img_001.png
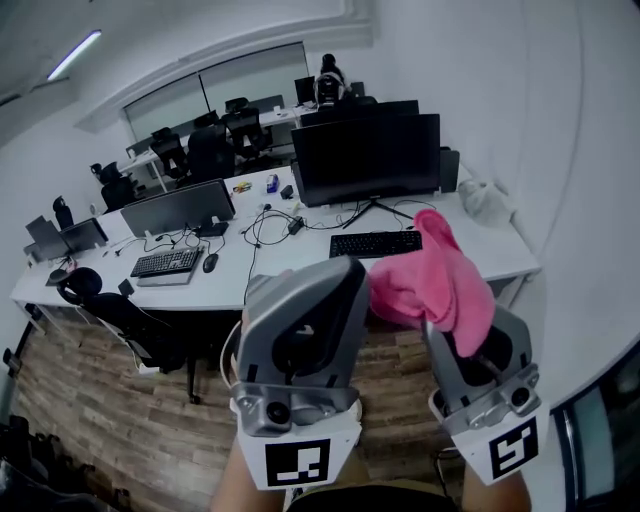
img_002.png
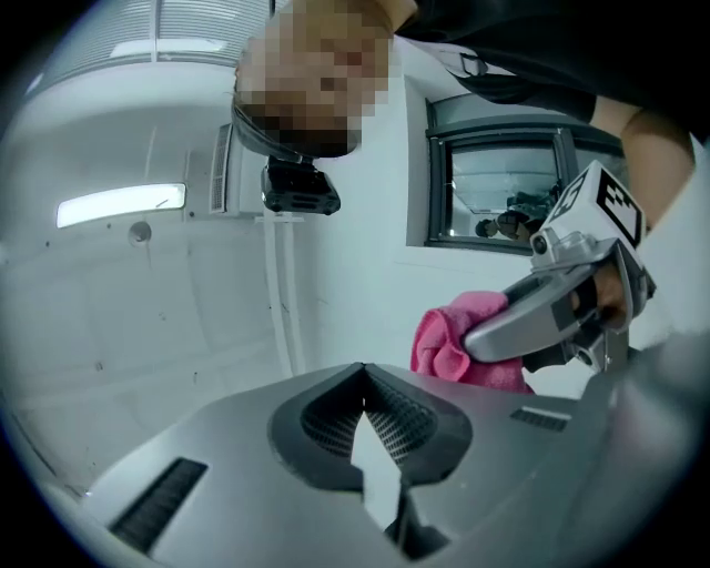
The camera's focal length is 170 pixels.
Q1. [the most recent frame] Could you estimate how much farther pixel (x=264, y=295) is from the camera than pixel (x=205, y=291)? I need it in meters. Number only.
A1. 0.48

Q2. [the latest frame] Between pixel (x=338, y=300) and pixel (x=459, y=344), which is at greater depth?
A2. pixel (x=338, y=300)

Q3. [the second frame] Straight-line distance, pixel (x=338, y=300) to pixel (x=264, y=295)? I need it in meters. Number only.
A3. 1.08

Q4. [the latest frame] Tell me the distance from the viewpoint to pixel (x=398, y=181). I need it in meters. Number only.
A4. 0.85

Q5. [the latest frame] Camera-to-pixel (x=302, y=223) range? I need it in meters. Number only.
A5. 1.73

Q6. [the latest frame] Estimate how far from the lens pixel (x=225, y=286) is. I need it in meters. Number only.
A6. 1.59

